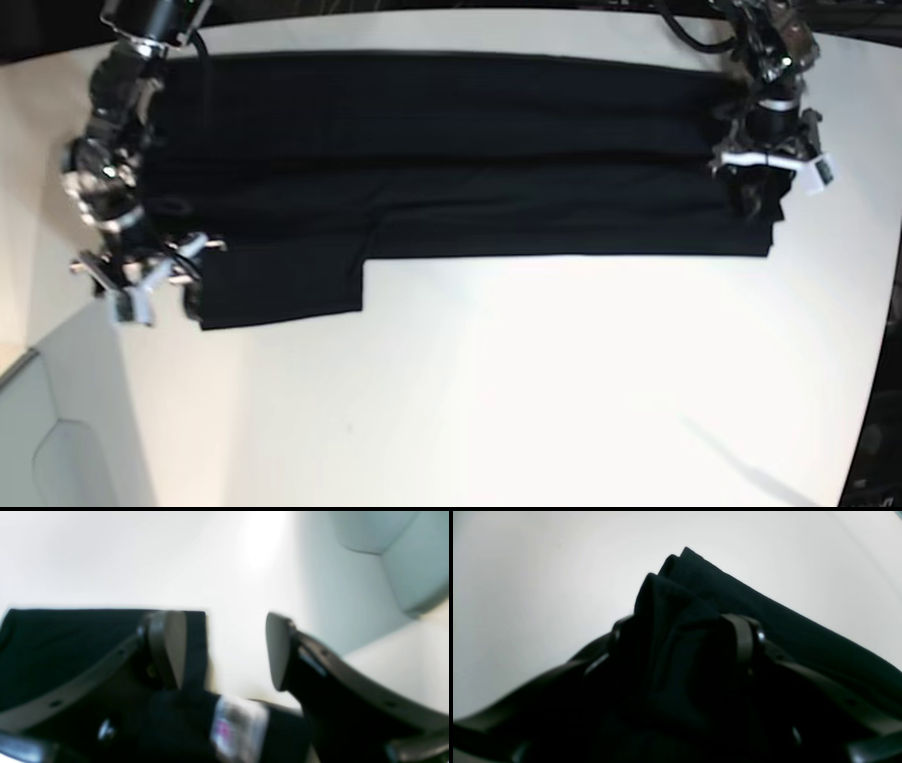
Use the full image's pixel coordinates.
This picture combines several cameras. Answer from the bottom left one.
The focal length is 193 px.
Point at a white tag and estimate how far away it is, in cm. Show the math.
Pixel: (239, 724)
Opposite edges: (211, 725), (264, 736)
Apparent size = √((264 − 211)² + (736 − 725)²) = 54 px
Physical size ≈ 4.4 cm
Distance from the camera = focal length × physical size / apparent size = 193 × 4.4 / 54 = 15.7 cm
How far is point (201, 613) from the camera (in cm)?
20.1
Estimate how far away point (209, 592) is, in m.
0.215
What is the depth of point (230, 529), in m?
0.264
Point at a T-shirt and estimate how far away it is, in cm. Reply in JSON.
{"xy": [70, 644], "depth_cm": 17.8}
